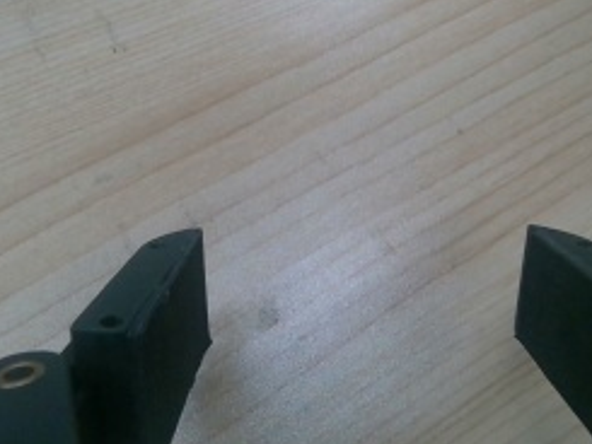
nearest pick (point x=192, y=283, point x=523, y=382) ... point x=192, y=283
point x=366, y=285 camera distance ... 0.129 metres
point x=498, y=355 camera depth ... 0.122 metres
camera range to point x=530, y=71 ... 0.158 metres
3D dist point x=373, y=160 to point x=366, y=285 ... 0.036 metres
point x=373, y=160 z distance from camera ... 0.144 metres
